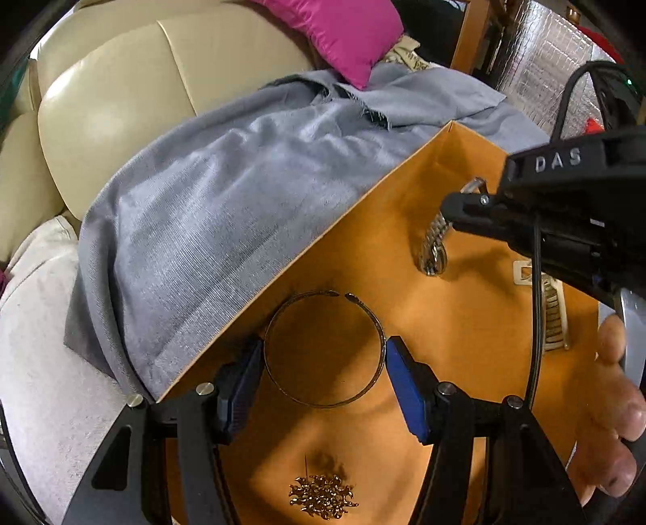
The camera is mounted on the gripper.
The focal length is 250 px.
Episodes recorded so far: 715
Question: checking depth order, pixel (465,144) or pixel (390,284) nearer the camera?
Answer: Pretty sure it's pixel (390,284).

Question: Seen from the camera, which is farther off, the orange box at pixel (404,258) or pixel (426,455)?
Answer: Looks like the orange box at pixel (404,258).

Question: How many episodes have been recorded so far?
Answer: 715 episodes

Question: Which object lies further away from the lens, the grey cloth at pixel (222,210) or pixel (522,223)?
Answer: The farther one is the grey cloth at pixel (222,210).

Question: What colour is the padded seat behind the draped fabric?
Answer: Cream or pale beige

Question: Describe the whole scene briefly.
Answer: A black hand-held gripper is positioned over an open box holding a thin metal ring, a beaded gold ornament and a few other small items. A cloth is draped beside the box over pale, padded seating, with a bright pillow at the top. Someone's fingers are visible at the right edge.

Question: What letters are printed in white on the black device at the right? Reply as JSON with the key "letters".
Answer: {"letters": "DAS"}

